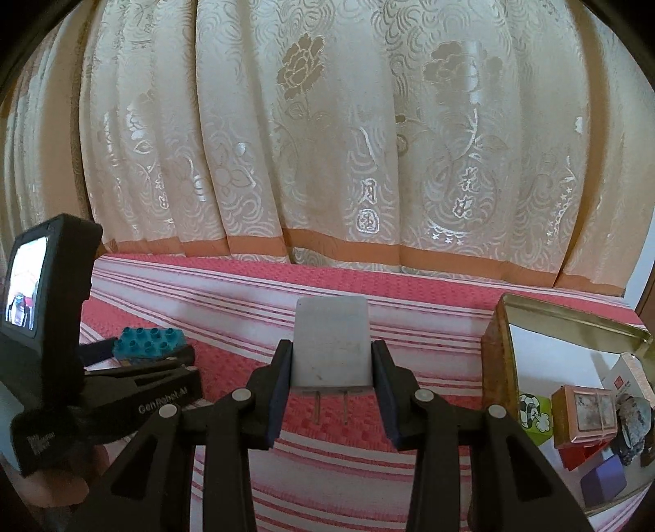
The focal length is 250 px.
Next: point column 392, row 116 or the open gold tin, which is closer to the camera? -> The open gold tin
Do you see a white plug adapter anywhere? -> Yes
